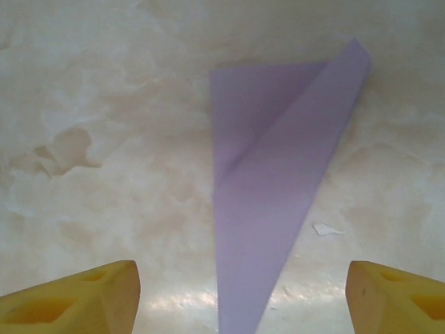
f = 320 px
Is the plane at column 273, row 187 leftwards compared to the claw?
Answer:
no
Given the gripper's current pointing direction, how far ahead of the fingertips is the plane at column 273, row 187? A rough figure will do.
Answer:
0.08 meters or so.
